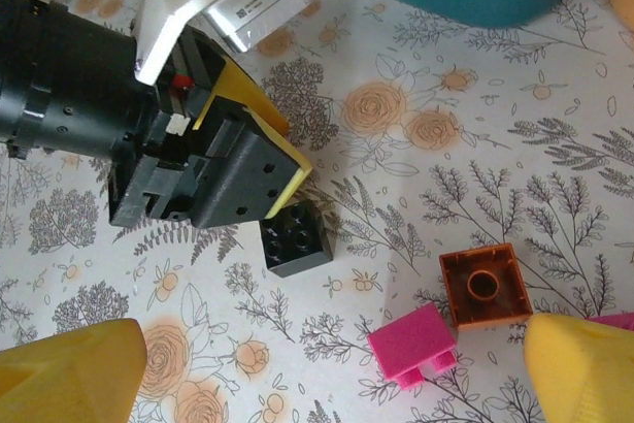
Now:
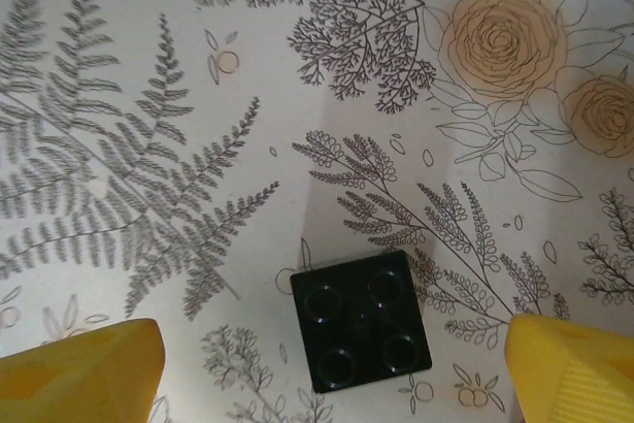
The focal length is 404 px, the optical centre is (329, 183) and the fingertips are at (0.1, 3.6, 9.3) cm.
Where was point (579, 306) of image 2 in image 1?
[422, 228]
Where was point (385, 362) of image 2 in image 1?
[296, 245]
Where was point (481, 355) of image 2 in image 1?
[368, 261]
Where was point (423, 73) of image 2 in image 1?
[332, 129]
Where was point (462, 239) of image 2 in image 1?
[354, 203]
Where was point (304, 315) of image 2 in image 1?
[262, 233]
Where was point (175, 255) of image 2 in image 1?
[215, 232]
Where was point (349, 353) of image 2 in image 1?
[279, 243]
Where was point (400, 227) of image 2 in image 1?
[322, 202]
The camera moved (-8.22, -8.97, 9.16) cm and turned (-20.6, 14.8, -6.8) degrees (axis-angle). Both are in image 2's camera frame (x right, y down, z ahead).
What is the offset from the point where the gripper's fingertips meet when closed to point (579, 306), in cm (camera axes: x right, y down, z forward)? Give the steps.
Same point in image 1: (422, 228)
Lens distortion: small
With the camera's turn undone = (422, 228) rotated by (20.6, -14.8, 6.8) degrees = (319, 85)
Disparity in x = 319 - 579 = -260 px
Pixels from centre = 319 - 329 = -10 px
Depth = (focal length * move right - pixels from centre * move ahead) / disparity = (404 * (-8.22) - (-10) * 9.16) / (-260) = (-3320.88 - (-91.6)) / (-260) = -3229.28 / (-260) = 12.4 cm
Right of the camera = (x - centre x) * depth / focal length = (579 - 329) * 12.4 / 404 = 7.7 cm
Down from the camera = (y - centre y) * depth / focal length = (306 - 183) * 12.4 / 404 = 3.8 cm
From the fingertips = (right, down, depth) - fingertips = (7.7, 3.8, 12.4) - (0.1, 3.6, 9.3) = (7.6, 0.2, 3.1) cm
Is that point where the fingertips would close? no
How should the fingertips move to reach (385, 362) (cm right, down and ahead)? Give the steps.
Same point in image 1: (296, 245)
Lens distortion: small
With the camera's turn undone = (296, 245) rotated by (20.6, -14.8, 6.8) degrees = (185, 85)
Disparity in y = 85 - 362 = -277 px
Pixels from centre = 85 - 183 = -98 px
Depth = (focal length * move down - pixels from centre * move ahead) / disparity = (404 * (-8.97) - (-98) * 9.16) / (-277) = (-3623.88 - (-897.68)) / (-277) = -2726.2 / (-277) = 9.8 cm
Right of the camera = (x - centre x) * depth / focal length = (385 - 329) * 9.8 / 404 = 1.4 cm
Down from the camera = (y - centre y) * depth / focal length = (362 - 183) * 9.8 / 404 = 4.3 cm
From the fingertips = (right, down, depth) - fingertips = (1.4, 4.3, 9.8) - (0.1, 3.6, 9.3) = (1.3, 0.7, 0.5) cm
Is that point where the fingertips would close? yes
